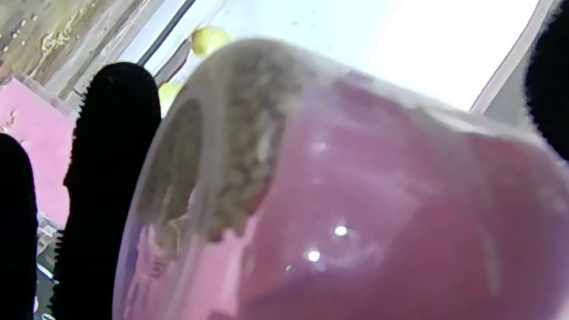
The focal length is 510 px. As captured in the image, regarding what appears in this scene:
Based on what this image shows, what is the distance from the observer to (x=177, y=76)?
21.02 inches

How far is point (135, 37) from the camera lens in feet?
1.726

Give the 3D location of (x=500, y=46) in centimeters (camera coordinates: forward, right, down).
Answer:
(61.9, 24.2, -12.8)

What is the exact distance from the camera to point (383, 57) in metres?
0.579

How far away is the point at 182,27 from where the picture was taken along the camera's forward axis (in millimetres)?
550

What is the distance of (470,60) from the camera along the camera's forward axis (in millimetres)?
606

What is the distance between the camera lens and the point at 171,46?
54.0 centimetres

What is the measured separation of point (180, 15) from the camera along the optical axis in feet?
1.815

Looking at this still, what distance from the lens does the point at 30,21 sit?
23.7cm

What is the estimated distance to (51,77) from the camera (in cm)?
32.9
